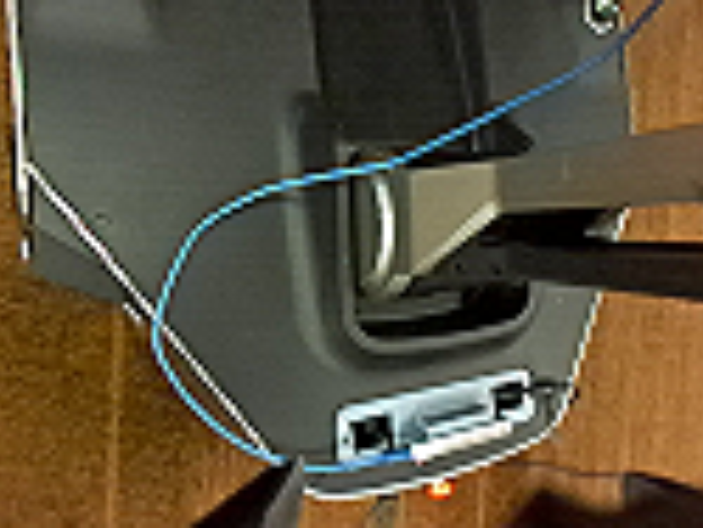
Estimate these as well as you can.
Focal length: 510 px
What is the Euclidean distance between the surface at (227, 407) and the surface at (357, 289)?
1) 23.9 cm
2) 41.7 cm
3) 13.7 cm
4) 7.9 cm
3) 13.7 cm
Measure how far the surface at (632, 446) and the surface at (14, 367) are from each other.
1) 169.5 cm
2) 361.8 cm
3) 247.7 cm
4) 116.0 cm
4) 116.0 cm
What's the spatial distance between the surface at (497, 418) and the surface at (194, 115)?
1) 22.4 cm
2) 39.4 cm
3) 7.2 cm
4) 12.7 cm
2) 39.4 cm
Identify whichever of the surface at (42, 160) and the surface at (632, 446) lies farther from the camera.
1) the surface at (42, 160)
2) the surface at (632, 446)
2) the surface at (632, 446)
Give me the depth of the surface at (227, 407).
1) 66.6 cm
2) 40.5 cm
2) 40.5 cm
